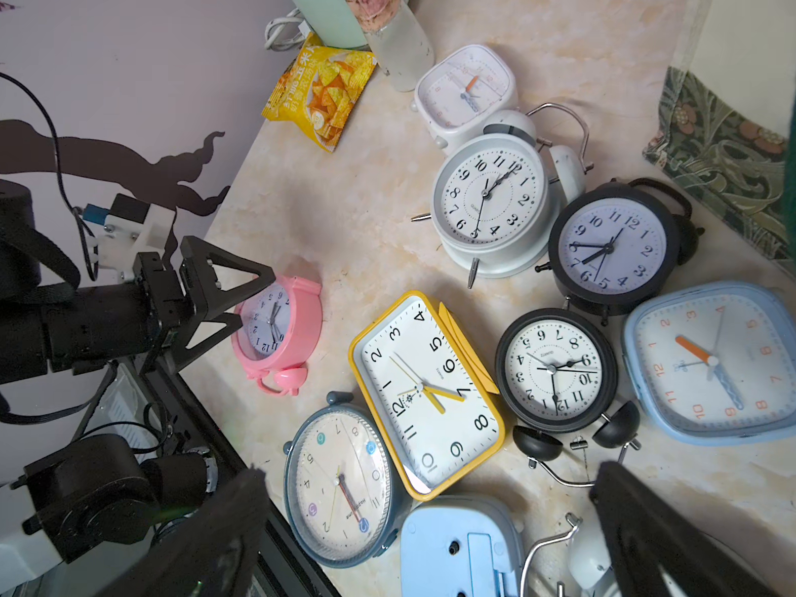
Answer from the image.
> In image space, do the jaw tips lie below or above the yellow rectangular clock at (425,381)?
Below.
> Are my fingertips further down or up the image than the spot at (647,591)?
Up.
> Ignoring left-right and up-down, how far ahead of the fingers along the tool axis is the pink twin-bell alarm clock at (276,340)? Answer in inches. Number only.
10.3
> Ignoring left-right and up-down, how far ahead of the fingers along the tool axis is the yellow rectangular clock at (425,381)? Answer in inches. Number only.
6.9
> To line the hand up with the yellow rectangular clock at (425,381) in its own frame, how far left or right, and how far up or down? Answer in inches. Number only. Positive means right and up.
(-0.3, -4.4)
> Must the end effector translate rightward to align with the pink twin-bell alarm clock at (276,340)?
No.
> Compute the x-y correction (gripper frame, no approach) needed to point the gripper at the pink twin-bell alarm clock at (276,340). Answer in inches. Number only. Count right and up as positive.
(-7.1, -5.2)
